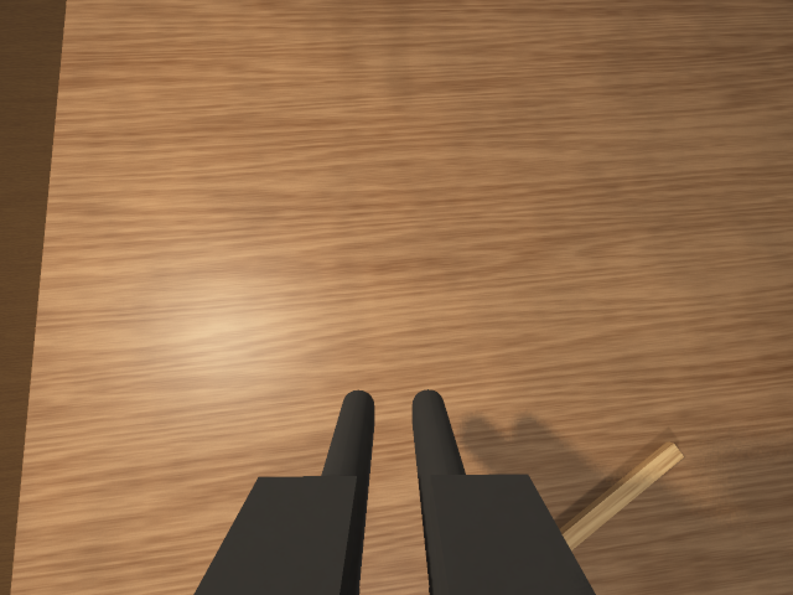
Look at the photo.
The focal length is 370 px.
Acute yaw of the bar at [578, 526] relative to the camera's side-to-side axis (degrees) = 33
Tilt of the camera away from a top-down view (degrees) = 12
